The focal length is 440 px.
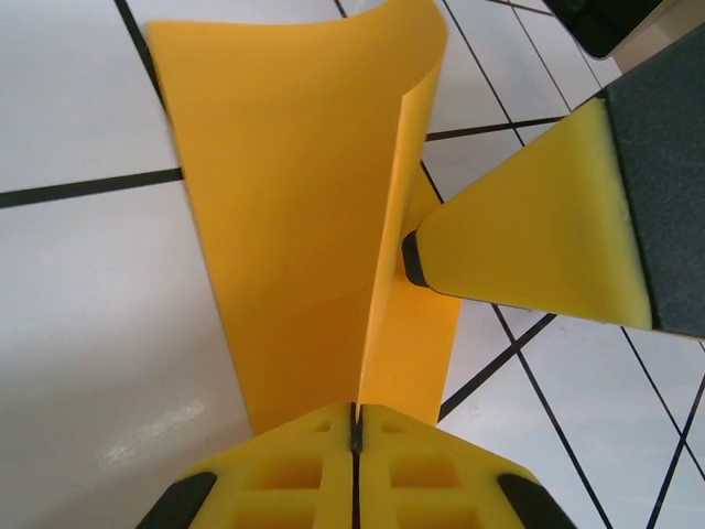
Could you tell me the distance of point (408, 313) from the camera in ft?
0.494

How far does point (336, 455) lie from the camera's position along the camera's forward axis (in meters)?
0.069

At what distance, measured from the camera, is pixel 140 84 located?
0.414 feet

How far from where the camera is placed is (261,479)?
0.229ft

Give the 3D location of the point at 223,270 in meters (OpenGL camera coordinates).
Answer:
(-0.035, -0.001, -0.120)

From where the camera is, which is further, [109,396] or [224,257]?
[224,257]

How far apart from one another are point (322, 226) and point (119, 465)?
8.4 centimetres

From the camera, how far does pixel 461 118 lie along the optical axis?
0.225m

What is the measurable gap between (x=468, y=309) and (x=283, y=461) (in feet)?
0.391

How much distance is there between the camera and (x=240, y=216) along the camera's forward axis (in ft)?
0.422

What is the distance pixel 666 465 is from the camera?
0.720ft

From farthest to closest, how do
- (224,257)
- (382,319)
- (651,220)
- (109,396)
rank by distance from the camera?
1. (382,319)
2. (224,257)
3. (109,396)
4. (651,220)

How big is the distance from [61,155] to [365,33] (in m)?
0.134

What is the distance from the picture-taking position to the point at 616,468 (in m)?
0.193

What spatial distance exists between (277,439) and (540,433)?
13.6 cm

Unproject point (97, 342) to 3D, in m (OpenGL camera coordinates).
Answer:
(-0.057, -0.017, -0.097)

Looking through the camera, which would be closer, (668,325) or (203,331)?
(668,325)

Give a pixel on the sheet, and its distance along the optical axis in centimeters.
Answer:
[286, 219], 13.6 centimeters
